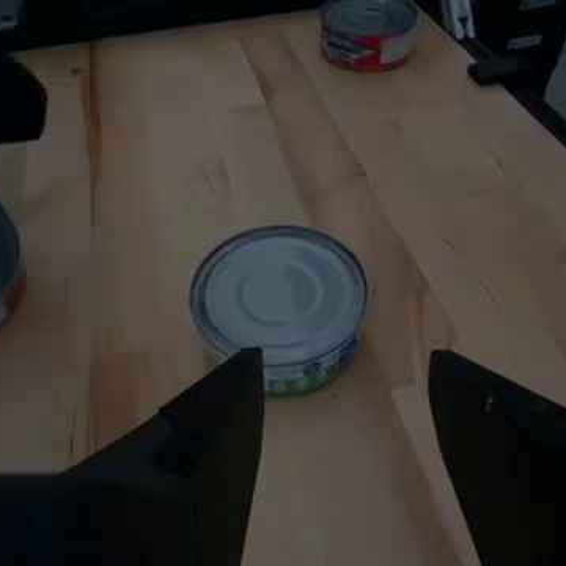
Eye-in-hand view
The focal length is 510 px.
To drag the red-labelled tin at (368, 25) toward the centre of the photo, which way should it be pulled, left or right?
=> left
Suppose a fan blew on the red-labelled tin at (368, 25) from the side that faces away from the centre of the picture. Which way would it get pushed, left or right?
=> left
